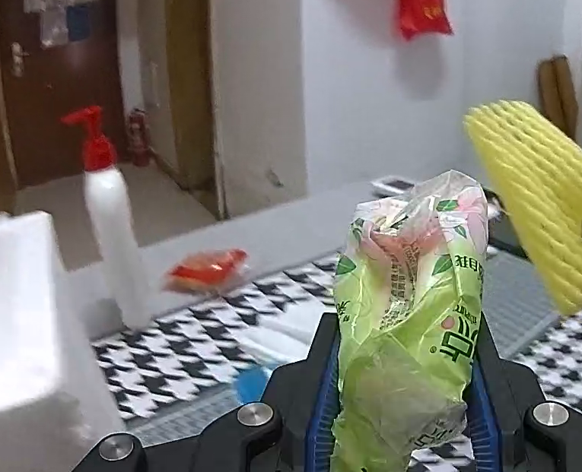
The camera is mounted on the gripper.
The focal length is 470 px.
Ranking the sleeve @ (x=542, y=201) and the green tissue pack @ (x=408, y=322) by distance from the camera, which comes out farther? The sleeve
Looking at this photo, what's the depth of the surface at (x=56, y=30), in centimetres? ~309.0cm
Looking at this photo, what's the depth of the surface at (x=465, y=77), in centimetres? ~175.5cm
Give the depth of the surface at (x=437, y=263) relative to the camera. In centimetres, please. ~10.5cm
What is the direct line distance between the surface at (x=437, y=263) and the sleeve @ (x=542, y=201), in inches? ~5.0in
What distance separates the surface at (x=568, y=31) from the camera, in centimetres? ~199.9cm
